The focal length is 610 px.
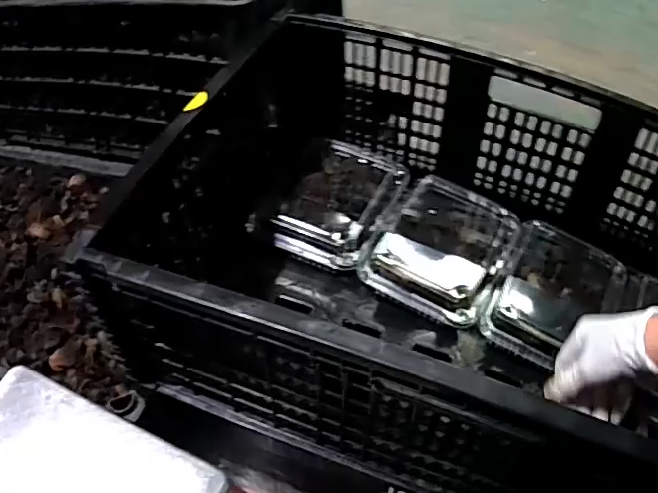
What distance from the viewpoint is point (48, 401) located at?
1.452 feet

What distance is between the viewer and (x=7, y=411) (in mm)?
428

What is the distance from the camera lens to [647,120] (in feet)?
1.808

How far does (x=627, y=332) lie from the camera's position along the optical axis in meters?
0.428
